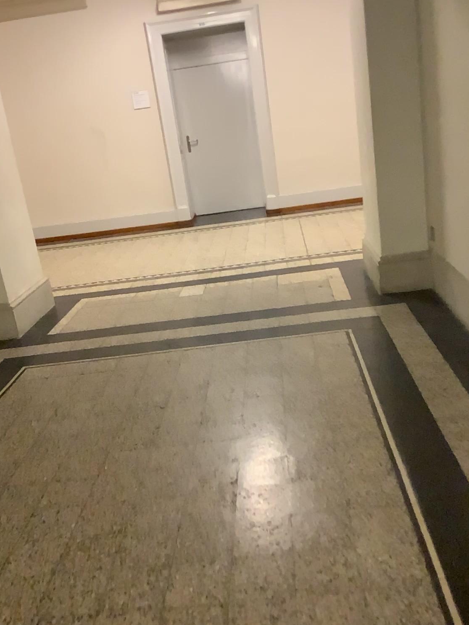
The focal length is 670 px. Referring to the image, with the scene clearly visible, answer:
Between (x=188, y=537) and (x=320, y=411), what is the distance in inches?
39.7

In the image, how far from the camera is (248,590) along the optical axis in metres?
2.05

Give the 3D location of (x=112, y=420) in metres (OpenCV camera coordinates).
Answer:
(-0.61, 0.54, 3.33)

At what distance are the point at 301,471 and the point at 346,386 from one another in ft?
2.61

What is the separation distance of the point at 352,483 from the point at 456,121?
2075mm

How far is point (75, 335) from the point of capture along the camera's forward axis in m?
4.73

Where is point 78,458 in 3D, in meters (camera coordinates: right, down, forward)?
(-0.70, 0.65, 3.00)

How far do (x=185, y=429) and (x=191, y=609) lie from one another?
118 centimetres

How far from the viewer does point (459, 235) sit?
3757 millimetres

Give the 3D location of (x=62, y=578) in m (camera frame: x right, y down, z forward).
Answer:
(-0.57, 0.87, 2.21)

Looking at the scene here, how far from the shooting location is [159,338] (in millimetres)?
4433

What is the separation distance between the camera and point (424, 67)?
4.15 metres

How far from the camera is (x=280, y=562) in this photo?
7.05 feet

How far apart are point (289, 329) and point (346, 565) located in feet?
7.43

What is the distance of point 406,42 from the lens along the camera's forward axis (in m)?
4.23

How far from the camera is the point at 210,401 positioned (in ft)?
11.1

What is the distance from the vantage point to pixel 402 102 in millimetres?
4346

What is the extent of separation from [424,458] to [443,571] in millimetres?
637
